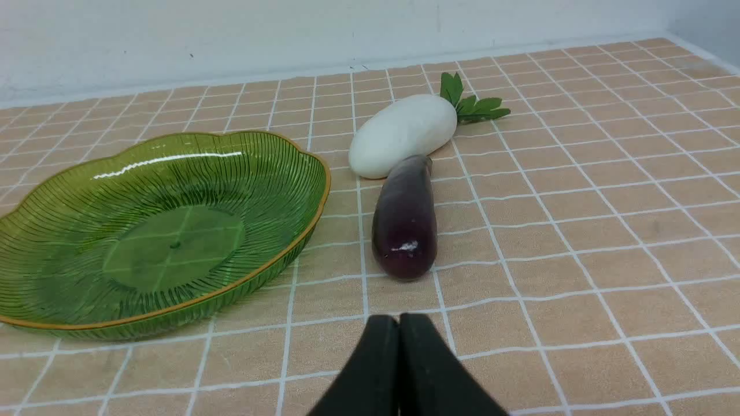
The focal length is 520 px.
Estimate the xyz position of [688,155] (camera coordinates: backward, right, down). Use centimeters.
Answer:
(-45.1, 26.3, -5.4)

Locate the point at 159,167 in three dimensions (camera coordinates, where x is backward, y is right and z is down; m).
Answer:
(-0.466, -0.196, -0.044)

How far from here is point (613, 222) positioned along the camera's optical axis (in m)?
0.383

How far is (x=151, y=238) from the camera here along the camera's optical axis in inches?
16.38

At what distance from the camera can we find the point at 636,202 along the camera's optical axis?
0.402 meters

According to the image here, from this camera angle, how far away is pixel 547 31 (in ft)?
2.360

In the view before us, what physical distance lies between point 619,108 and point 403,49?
0.308 m

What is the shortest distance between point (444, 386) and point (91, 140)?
621 millimetres

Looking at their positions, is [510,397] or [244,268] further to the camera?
[244,268]

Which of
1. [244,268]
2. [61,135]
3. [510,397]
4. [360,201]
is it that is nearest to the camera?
[510,397]

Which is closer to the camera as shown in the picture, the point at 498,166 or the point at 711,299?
the point at 711,299

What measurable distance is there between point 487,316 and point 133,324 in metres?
0.203

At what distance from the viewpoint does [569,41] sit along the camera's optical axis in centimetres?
72.3

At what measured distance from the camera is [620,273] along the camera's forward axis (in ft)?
1.108

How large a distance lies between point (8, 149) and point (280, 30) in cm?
35.0

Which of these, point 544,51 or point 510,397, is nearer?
point 510,397

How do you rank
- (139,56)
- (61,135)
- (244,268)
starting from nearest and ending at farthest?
1. (244,268)
2. (61,135)
3. (139,56)

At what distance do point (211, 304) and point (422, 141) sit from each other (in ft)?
0.780

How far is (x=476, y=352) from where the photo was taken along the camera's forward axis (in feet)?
0.966

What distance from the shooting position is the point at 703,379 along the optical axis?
0.268 m

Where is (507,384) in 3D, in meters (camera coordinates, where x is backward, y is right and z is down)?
(-0.275, 0.066, 0.088)

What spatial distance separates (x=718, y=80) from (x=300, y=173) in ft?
1.556

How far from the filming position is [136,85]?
2.403ft
